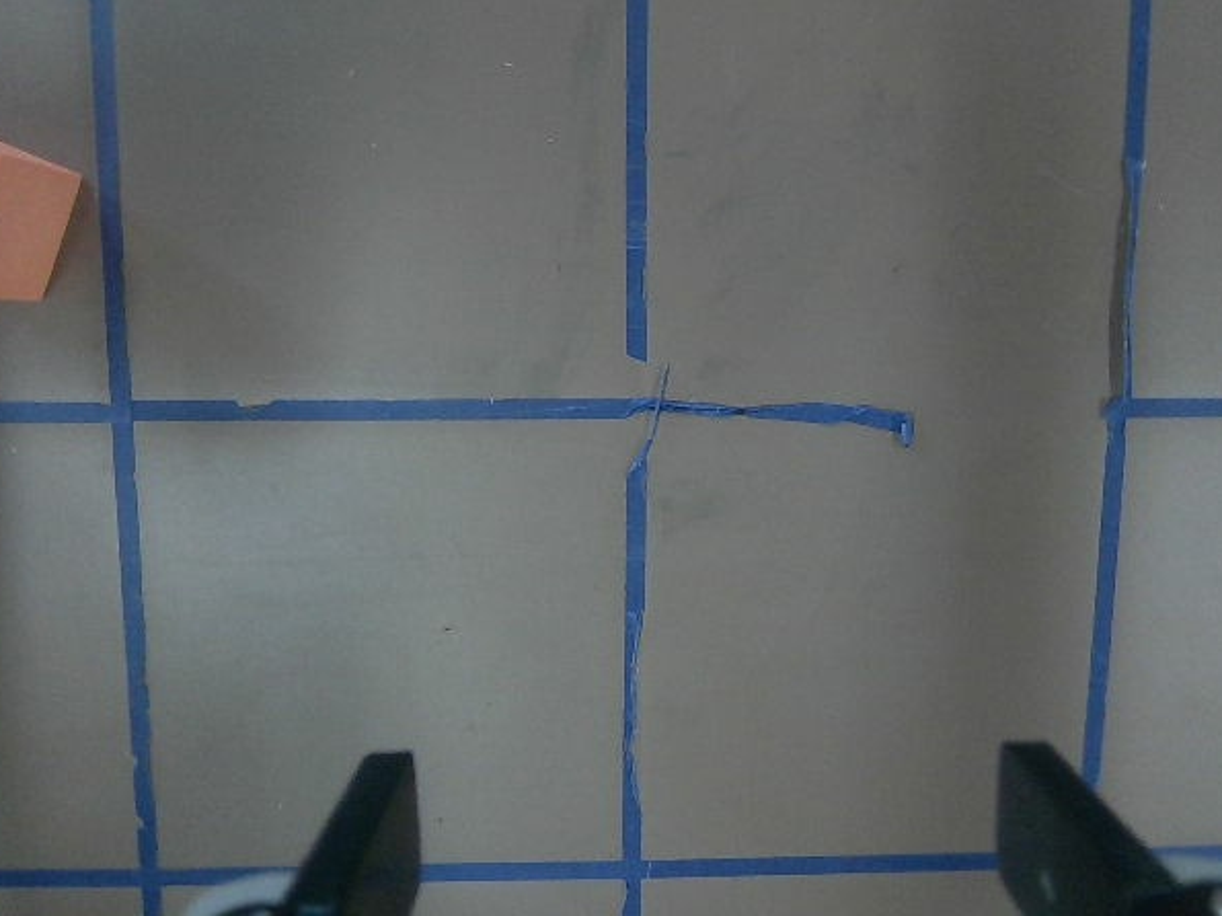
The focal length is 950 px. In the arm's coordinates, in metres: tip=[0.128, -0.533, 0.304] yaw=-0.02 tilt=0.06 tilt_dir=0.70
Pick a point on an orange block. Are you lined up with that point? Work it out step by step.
Orange block: at (21, 196)
Going straight down, the gripper lands at: (632, 508)
Error right in the image ≈ -0.253 m
Error up in the image ≈ 0.145 m
Image right, in the arm's axes = (cos(yaw), sin(yaw)) = (cos(-0.02), sin(-0.02)) = (1.000, -0.020)
Image up, in the arm's axes = (-sin(yaw), cos(yaw)) = (0.020, 1.000)
Move = error right × image right + error up × image up = -0.253 × (1.000, -0.020) + 0.145 × (0.020, 1.000) = (-0.250, 0.150) m
Goal = tip + move = (0.128, -0.533) + (-0.250, 0.150) = (-0.122, -0.383) m
Distance to move = √((-0.250)² + 0.150²) = 0.292 m
Lined up (within 0.02 m)? 0.292 ≥ 0.02, so no
